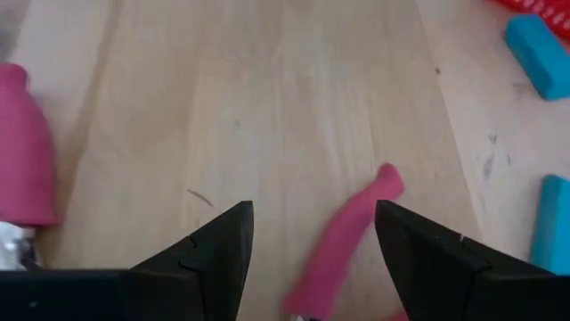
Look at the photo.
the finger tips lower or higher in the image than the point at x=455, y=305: higher
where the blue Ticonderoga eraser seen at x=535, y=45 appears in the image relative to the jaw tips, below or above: above
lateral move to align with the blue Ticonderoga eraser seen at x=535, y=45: 141 mm right
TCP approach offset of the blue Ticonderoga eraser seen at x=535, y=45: 93 mm
